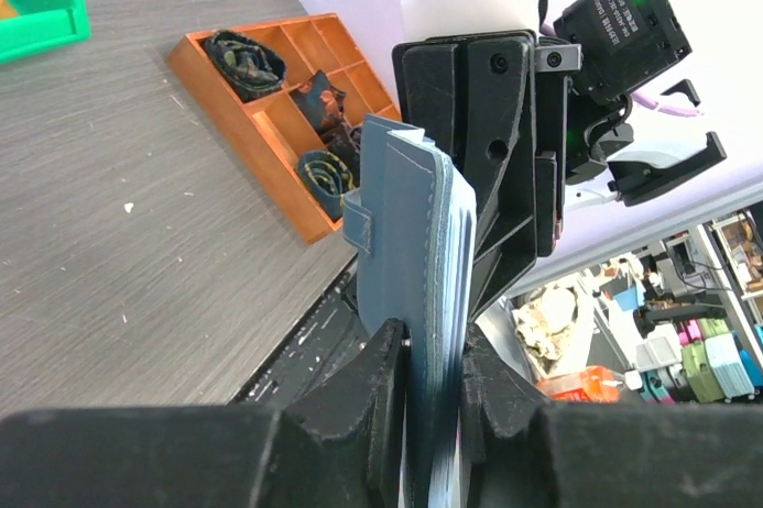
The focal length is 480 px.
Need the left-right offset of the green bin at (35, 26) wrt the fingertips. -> left 31.6 cm
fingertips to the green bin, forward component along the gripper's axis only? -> 30.5 cm
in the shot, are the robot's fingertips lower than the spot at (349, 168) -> yes
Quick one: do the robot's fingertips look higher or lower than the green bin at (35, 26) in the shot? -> lower
